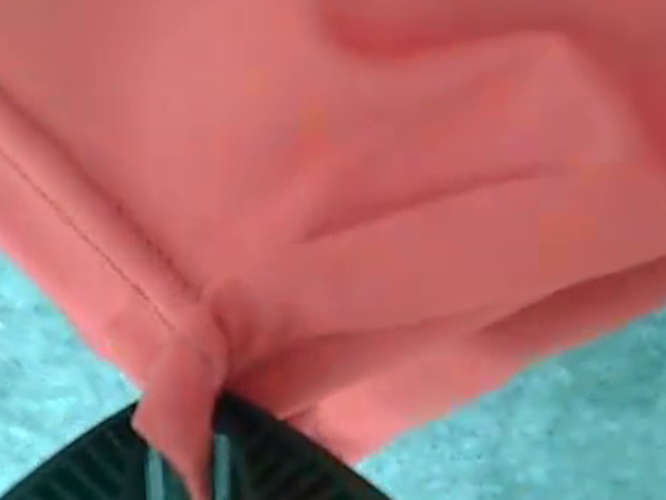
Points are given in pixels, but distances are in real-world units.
1. Calculate the distance from pixel (x=513, y=404) to pixel (x=155, y=464). Roughly is fine.
4 in
2. What is the distance between the camera and pixel (x=0, y=379)? Roughly is fine.
6 in
3. Is the gap between the camera and pixel (x=513, y=404) smaller than 20 in?
Yes
